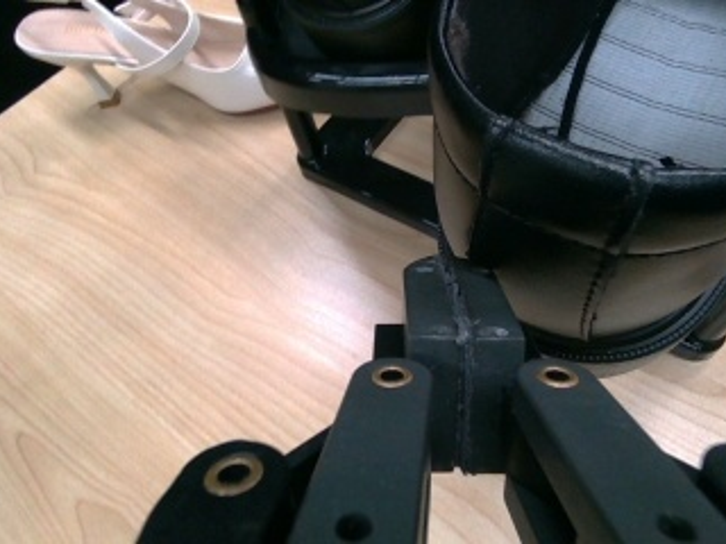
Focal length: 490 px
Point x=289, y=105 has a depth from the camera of 237 millimeters.
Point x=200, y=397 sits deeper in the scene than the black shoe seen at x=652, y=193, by 211 millimeters.
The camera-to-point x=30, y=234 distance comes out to 363 millimeters.
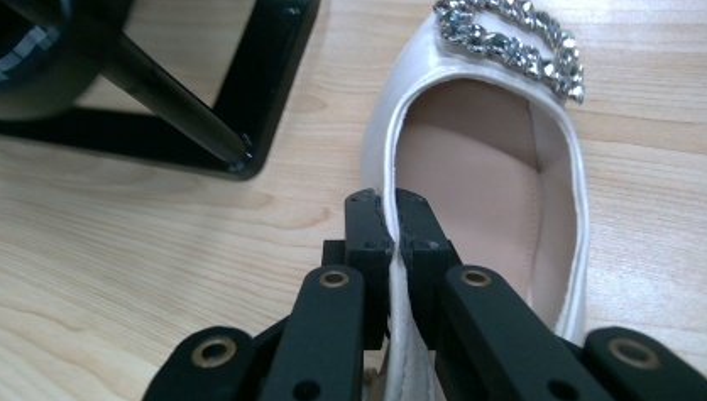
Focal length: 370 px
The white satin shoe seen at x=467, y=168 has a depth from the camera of 162 millimeters.
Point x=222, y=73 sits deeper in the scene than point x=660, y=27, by 68 millimeters.
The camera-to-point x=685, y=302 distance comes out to 129 millimeters.
